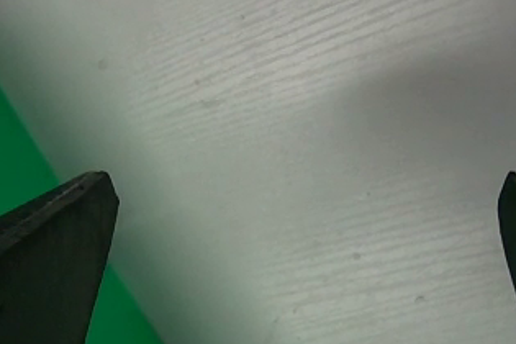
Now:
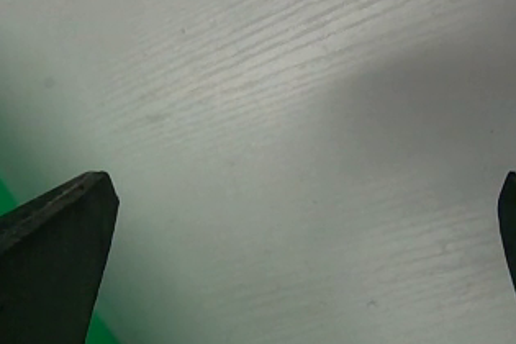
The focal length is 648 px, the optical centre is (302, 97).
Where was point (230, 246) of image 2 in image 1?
[278, 235]
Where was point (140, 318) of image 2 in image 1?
[182, 304]
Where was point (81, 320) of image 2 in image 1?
on the gripper
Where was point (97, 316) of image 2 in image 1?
[138, 301]
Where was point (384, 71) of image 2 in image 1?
[446, 65]
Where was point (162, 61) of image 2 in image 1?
[220, 47]
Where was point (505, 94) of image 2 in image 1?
out of view
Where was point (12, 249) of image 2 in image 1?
on the gripper
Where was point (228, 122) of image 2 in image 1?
[284, 110]
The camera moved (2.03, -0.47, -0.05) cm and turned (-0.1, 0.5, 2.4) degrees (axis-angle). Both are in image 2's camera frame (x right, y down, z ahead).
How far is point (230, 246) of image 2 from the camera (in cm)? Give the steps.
Same point in image 1: (278, 235)
Lens distortion: small
With the camera's turn undone = (278, 235) rotated by (0.1, -0.5, -2.4) degrees = (278, 235)
Shift in x = 278 - 230 = 48 px
Pixels from centre = 278 - 302 = -24 px
Depth = (focal length × move right - pixels from centre × move ahead) / shift = (648 × 2.03 - (-24) × (-0.05)) / 48 = (1315.44 - 1.2) / 48 = 1314.24 / 48 = 27.4 cm
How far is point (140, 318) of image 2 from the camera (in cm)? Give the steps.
Same point in image 1: (182, 304)
Lens distortion: small
With the camera's turn undone = (182, 304) rotated by (0.1, -0.5, -2.4) degrees = (185, 308)
Shift in x = 185 - 140 = 45 px
Pixels from centre = 185 - 302 = -117 px
Depth = (focal length × move right - pixels from centre × move ahead) / shift = (648 × 2.03 - (-117) × (-0.05)) / 45 = (1315.44 - 5.85) / 45 = 1309.59 / 45 = 29.1 cm
